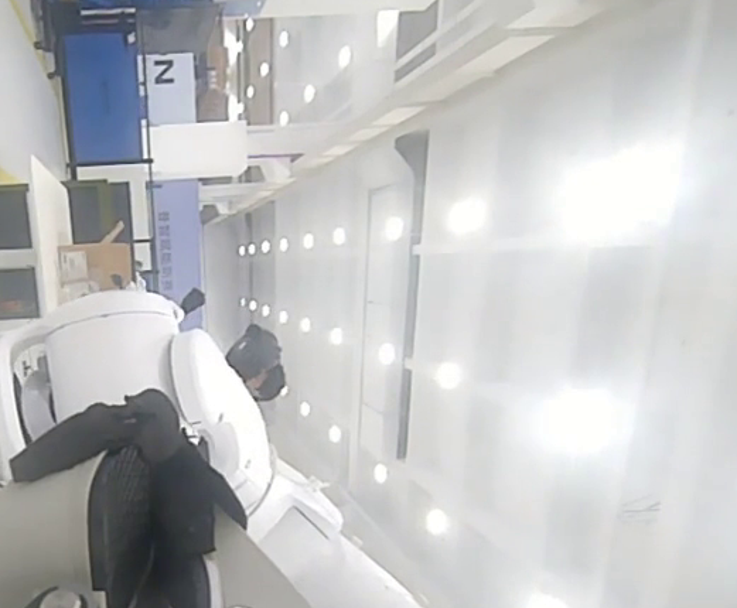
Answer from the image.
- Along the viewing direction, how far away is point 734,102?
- 16.5 feet
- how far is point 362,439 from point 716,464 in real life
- 10.7 feet
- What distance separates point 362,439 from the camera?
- 23.2 feet
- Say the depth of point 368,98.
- 23.2 feet
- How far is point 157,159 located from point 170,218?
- 2.1 feet
